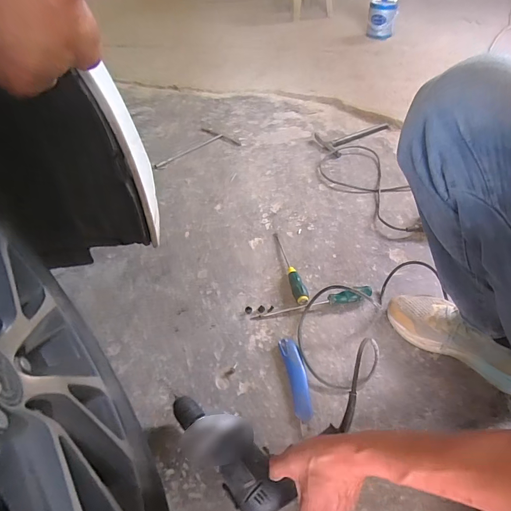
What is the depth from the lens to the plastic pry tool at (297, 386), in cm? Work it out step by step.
Opposite edges: (286, 338), (307, 424)
True span across the view ≈ 16.2 cm
Span in pixels = √((307 - 286)² + (424 - 338)²) = 89 px
Focal length ≈ 330 px
Depth = focal length × true span / span in pixels = 330 × 16.2 / 89 = 60.1 cm
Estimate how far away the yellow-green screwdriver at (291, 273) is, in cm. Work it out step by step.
Opposite edges: (276, 232), (303, 305)
True span across the view ≈ 18.8 cm
Span in pixels = √((303 - 276)² + (305 - 232)²) = 78 px
Depth = focal length × true span / span in pixels = 330 × 18.8 / 78 = 79.5 cm
